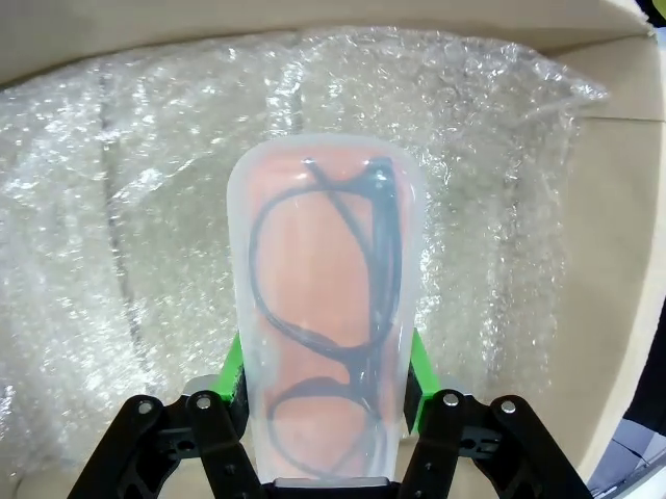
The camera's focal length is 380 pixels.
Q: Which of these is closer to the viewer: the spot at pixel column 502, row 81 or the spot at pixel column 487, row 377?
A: The spot at pixel column 502, row 81.
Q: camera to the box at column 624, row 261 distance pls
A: 128mm.
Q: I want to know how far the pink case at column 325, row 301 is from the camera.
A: 111mm.
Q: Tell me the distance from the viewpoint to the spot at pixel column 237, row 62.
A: 140mm.
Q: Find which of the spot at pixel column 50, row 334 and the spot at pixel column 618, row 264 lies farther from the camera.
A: The spot at pixel column 50, row 334.
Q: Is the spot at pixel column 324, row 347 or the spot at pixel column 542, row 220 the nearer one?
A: The spot at pixel column 324, row 347.
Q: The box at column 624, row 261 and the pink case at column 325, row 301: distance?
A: 129mm.
